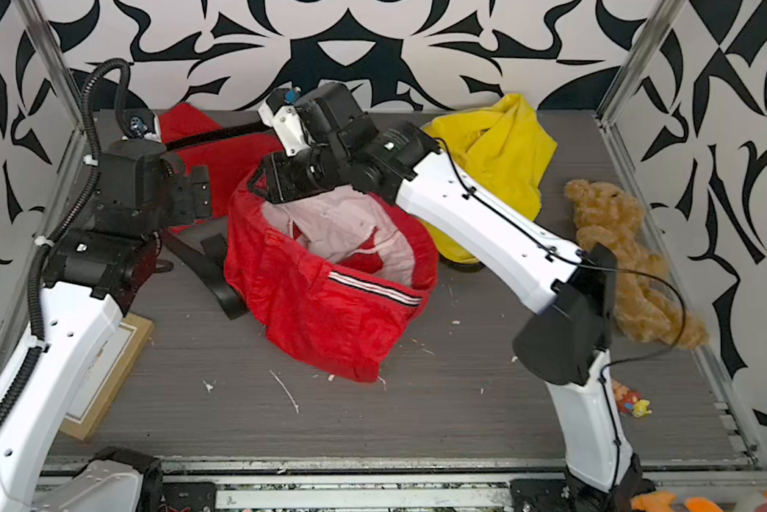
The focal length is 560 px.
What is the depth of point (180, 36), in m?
1.125
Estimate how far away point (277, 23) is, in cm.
110.4
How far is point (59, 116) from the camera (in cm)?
122.8
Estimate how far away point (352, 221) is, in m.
0.941
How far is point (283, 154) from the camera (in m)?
0.708
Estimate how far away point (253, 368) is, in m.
0.885
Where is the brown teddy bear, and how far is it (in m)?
(605, 215), 0.973 m
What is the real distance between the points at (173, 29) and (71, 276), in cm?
70.9
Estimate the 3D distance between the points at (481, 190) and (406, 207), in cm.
7.7
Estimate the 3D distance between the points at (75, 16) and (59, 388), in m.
0.837
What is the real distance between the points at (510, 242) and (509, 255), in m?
0.015
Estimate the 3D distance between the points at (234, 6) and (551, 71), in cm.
67.9
